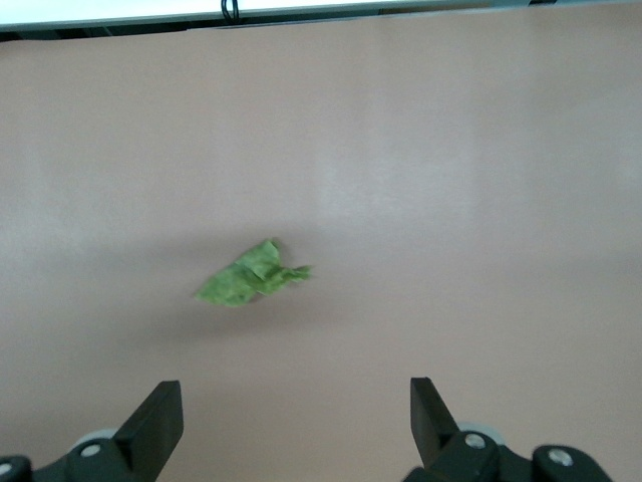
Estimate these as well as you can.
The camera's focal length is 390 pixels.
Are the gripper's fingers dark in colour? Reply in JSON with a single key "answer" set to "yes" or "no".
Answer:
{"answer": "yes"}
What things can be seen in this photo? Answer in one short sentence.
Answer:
A green leafy piece, a plain pale surface and two dark gripper fingers are in view.
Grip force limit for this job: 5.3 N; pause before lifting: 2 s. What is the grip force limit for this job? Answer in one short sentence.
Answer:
The grip force limit is 5.3 N.
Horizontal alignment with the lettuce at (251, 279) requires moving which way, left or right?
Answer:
Left.
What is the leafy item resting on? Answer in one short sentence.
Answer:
The leafy item is resting on a plain pale surface.
